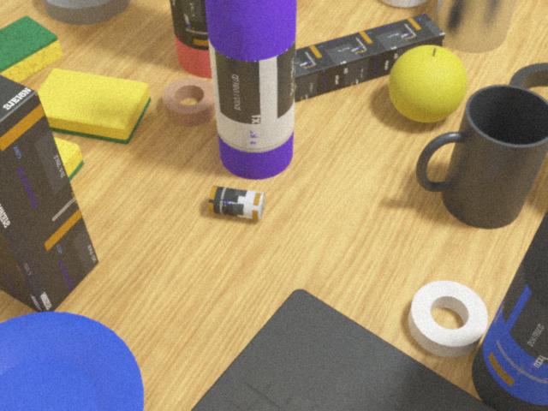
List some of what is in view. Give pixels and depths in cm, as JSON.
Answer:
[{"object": "battery", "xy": [236, 202], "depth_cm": 63.5}]

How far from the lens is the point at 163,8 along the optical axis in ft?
2.84

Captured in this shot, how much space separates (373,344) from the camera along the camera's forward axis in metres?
0.55

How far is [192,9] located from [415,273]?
13.94 inches

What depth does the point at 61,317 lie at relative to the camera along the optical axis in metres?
0.57

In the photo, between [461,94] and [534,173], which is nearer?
[534,173]

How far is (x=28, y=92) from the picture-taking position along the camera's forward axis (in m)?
0.46

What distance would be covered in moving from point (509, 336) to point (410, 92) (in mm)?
301

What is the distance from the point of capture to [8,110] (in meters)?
0.45

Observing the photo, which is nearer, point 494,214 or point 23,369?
point 23,369

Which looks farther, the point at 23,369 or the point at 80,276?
the point at 80,276

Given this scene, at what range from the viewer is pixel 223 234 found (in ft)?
2.10

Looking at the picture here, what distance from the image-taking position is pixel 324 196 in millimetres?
669

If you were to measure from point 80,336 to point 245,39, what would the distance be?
27.7cm

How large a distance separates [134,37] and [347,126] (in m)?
0.29

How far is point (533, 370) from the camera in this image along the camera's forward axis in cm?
46.2

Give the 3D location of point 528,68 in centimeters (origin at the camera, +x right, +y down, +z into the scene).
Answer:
(28.1, -15.2, 75.2)

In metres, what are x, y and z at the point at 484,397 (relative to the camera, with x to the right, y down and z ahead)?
(0.164, 0.150, 0.531)
